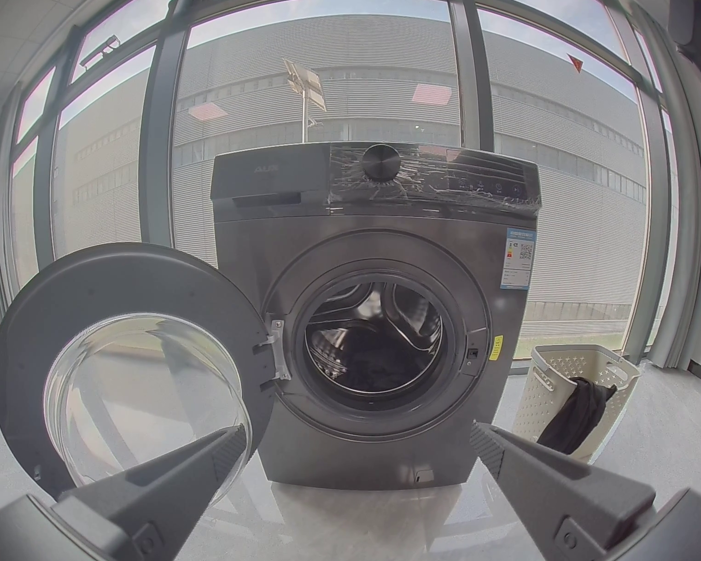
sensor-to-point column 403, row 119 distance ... 892 mm
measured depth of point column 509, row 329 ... 407 mm
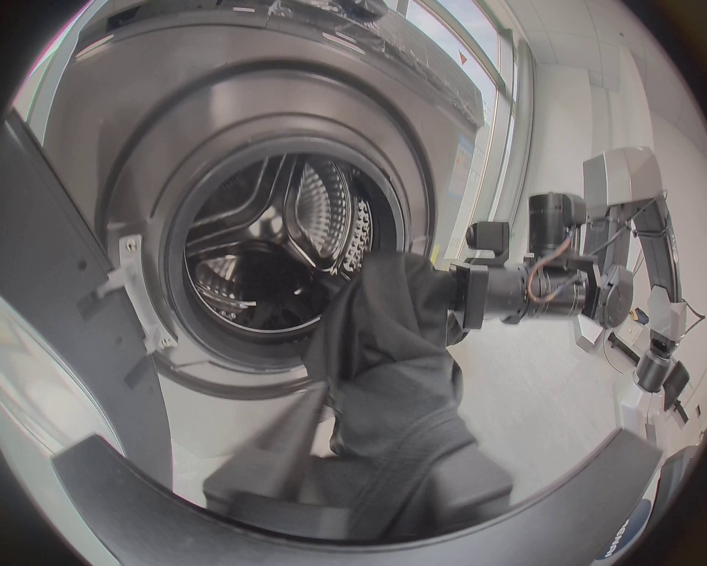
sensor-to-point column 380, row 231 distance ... 315 mm
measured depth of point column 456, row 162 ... 266 mm
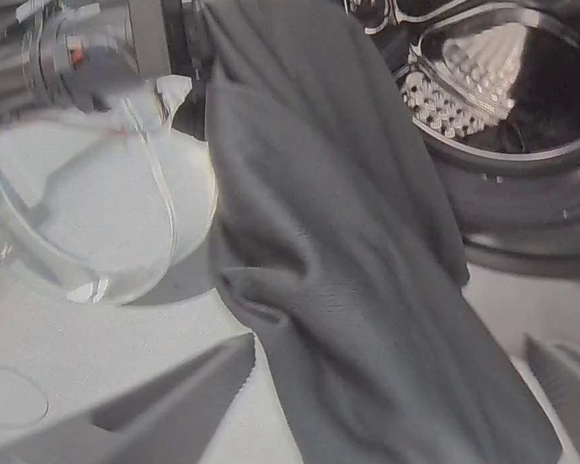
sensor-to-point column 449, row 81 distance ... 509 mm
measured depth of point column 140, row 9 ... 131 mm
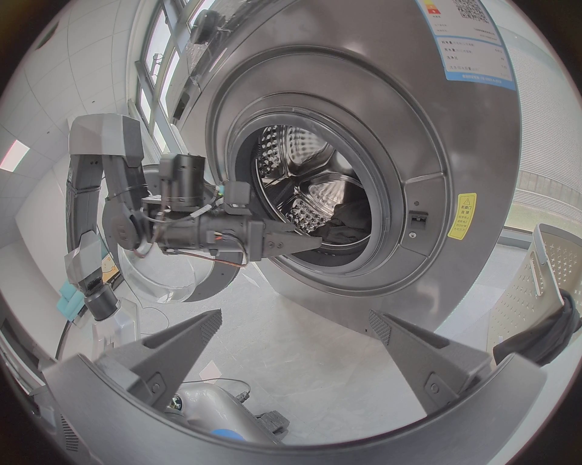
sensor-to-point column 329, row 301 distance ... 409 mm
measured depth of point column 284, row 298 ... 673 mm
